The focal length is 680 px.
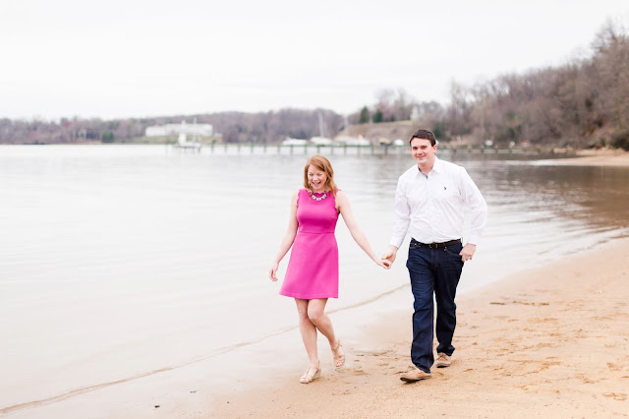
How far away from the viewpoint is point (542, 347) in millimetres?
6617

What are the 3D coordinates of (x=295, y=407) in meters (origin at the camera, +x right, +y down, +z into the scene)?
(-0.16, 1.68, 5.75)

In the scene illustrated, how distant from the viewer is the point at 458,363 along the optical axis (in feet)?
21.2

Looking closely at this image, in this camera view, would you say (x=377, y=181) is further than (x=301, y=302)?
Yes

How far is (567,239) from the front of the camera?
1662 centimetres

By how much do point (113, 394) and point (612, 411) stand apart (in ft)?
14.5

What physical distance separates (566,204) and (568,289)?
672 inches

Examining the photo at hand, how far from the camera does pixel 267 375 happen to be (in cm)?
686

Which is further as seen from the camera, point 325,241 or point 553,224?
point 553,224

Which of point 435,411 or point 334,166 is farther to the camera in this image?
point 334,166

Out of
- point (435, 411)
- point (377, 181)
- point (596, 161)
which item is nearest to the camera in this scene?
point (435, 411)

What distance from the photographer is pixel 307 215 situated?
19.7 ft

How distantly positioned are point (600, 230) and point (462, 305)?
1008 cm

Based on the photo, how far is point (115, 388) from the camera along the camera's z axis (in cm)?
670

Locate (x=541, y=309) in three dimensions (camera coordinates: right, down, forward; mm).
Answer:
(3019, 1329, 9008)

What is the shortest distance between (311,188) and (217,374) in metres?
2.32

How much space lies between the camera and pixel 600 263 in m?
12.5

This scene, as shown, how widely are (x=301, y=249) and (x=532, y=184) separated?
3500cm

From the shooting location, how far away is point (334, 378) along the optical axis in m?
6.52

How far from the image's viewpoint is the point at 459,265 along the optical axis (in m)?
6.02

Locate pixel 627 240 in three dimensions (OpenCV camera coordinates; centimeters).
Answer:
(727, 72, 1570)

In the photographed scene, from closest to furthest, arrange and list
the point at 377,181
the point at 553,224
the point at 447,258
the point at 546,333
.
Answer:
the point at 447,258 → the point at 546,333 → the point at 553,224 → the point at 377,181

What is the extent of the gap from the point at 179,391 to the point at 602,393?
12.3 feet
